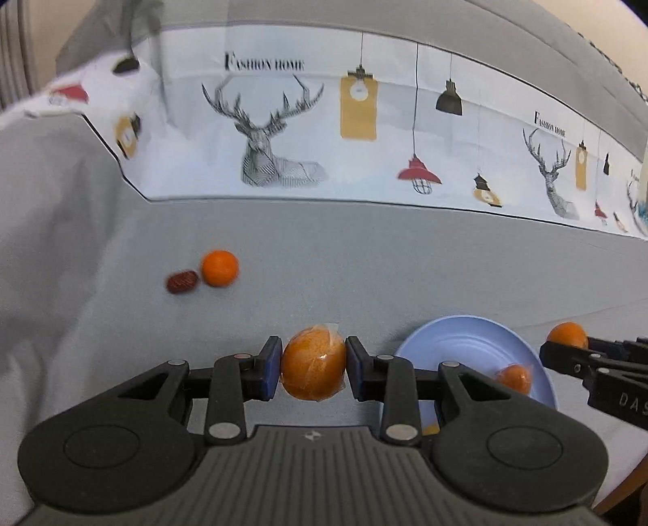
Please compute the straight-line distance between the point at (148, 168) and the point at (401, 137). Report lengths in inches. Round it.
16 in
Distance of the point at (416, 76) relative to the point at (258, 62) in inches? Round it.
10 in
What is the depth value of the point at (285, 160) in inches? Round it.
17 in
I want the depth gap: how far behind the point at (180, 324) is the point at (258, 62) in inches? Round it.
5 in
